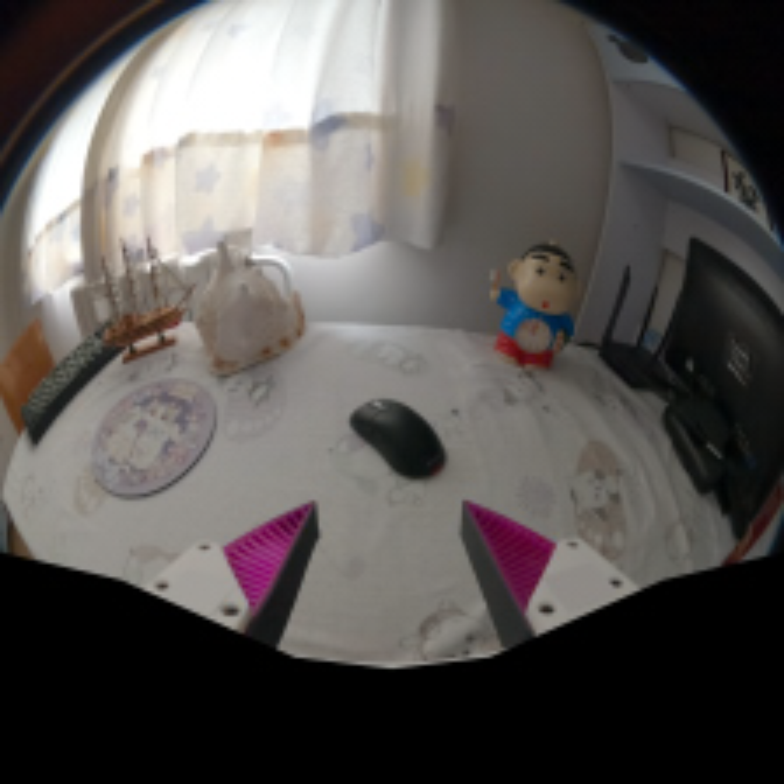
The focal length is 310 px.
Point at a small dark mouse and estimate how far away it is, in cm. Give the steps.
Pixel: (397, 432)
Endpoints: (368, 403), (435, 470)
Size in pixels = √((435 − 368)² + (470 − 403)²) = 95 px
Physical size ≈ 11.2 cm
Depth = focal length × physical size / size in pixels = 310 × 11.2 / 95 = 36.5 cm
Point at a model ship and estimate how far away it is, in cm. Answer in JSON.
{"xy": [141, 323], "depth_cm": 40.6}
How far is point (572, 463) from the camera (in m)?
0.350
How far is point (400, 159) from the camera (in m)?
0.555
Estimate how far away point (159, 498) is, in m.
0.246
